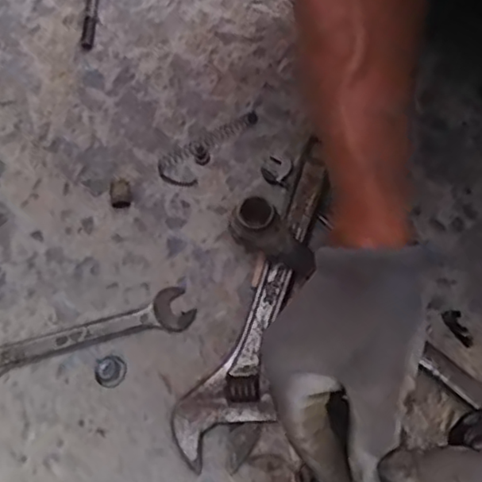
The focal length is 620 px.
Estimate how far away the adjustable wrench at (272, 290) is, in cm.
49.6
